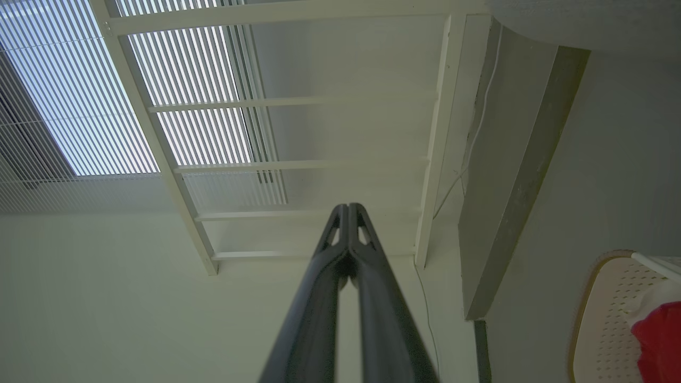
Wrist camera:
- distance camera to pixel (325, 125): 98.0 cm
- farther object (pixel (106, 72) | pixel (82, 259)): pixel (82, 259)
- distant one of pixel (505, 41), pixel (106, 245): pixel (106, 245)
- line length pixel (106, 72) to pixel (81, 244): 83.5 cm
